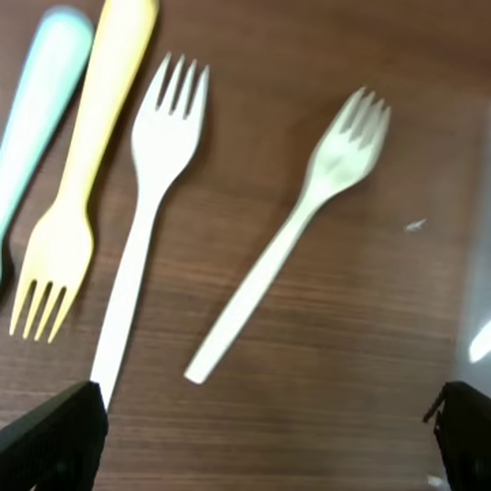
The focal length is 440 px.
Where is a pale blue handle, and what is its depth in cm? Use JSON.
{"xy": [59, 53], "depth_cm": 18.5}
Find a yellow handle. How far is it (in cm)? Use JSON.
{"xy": [104, 82], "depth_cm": 18.9}
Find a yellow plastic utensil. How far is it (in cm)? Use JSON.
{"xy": [62, 237], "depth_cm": 18.7}
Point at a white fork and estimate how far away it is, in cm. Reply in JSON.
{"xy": [168, 127], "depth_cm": 18.9}
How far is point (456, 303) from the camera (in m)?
0.24
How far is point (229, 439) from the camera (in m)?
0.21
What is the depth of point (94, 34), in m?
0.19
